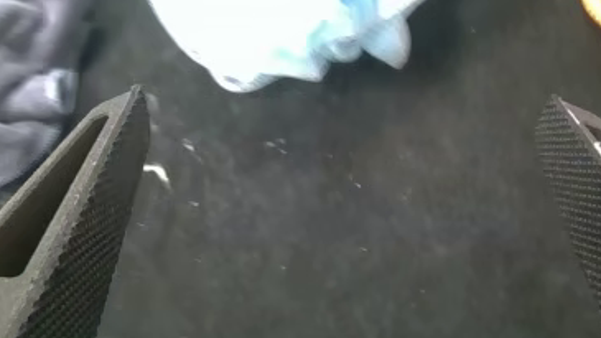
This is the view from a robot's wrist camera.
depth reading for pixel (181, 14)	0.229 m
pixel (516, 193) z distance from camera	0.209 m
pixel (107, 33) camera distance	0.310 m
